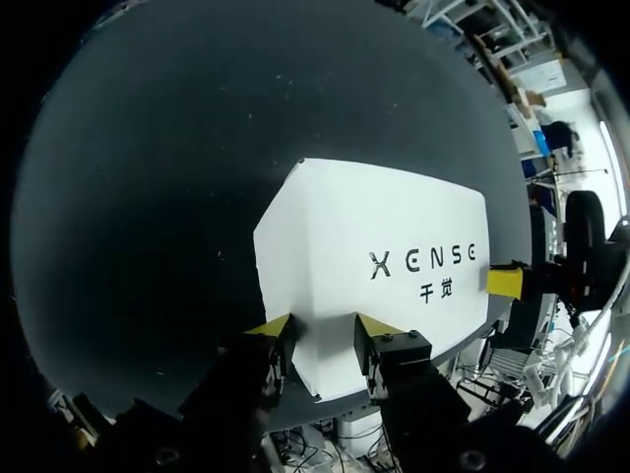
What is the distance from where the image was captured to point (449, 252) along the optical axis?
14.1 cm

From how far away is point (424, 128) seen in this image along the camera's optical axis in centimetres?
19.7

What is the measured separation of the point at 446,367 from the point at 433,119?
1.888 meters

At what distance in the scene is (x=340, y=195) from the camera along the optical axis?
0.356ft

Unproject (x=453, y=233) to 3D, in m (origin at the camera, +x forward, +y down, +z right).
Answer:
(0.144, -0.009, 0.104)

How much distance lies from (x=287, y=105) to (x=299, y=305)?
0.151m

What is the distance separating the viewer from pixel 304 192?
10.2cm

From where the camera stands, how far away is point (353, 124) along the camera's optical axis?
6.39 inches

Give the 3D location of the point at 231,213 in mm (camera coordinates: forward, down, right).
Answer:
(128, -20, -61)

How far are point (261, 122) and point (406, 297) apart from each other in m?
0.162

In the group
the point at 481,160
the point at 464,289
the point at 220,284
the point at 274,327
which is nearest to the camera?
the point at 274,327

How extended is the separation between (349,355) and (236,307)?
8.0 centimetres

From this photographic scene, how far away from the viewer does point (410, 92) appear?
19.4cm

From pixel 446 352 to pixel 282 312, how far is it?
0.742ft

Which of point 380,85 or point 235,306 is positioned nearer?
point 235,306

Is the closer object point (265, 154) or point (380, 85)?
point (265, 154)

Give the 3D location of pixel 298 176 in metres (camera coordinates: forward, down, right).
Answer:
(0.103, -0.035, -0.013)

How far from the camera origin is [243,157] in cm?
13.0

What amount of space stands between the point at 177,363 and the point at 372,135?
0.829ft

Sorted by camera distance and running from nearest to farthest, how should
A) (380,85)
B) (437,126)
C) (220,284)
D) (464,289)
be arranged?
(220,284) → (464,289) → (380,85) → (437,126)

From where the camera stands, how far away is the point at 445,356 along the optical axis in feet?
0.684

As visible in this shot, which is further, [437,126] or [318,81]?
[437,126]

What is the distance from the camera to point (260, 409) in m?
0.050
